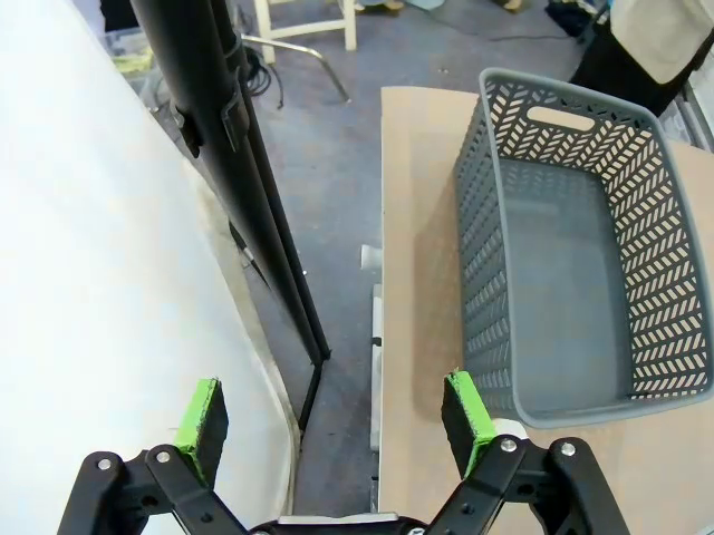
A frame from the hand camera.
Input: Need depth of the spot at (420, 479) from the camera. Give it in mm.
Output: 328 mm.
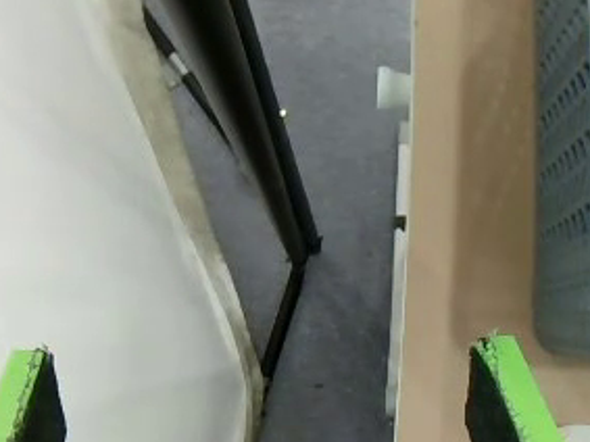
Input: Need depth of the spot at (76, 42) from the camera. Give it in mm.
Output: 1102 mm.
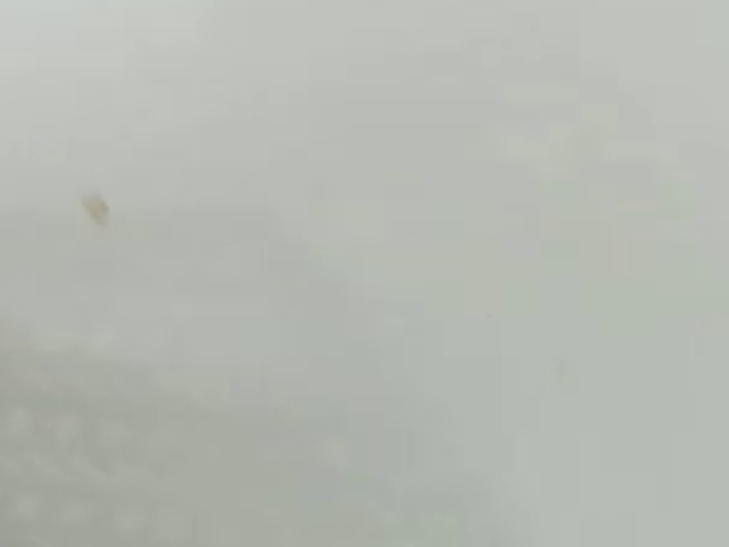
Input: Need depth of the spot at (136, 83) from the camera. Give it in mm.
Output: 302 mm.
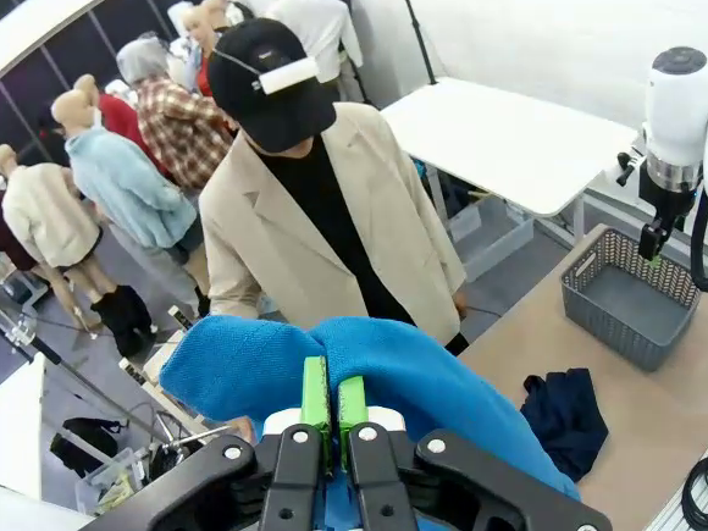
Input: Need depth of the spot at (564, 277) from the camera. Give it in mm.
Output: 923 mm.
